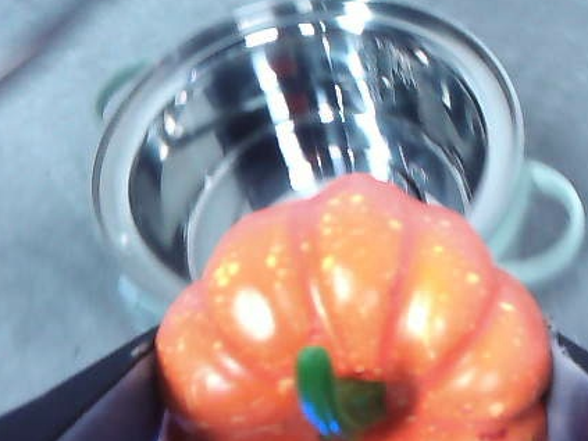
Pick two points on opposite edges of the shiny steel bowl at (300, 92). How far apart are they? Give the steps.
Physical size ~ 24.3 cm
Opposite edges: (93, 179), (511, 86)
Apparent size = sqrt((511 - 93)**2 + (179 - 86)**2) = 428 px
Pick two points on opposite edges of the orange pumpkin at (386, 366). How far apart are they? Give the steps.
Physical size ~ 6.4 cm
Opposite edges: (160, 366), (549, 366)
Apparent size = 549 - 160 = 389 px
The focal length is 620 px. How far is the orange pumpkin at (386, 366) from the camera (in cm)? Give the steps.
Depth = focal length * physical size / apparent size = 620 * 6.4 / 389 = 10.2 cm
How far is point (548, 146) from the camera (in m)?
0.497
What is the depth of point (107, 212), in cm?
34.9
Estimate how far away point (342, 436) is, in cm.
9.4
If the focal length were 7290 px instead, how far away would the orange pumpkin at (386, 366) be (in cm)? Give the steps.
Depth = focal length * physical size / apparent size = 7290 * 6.4 / 389 = 119.9 cm
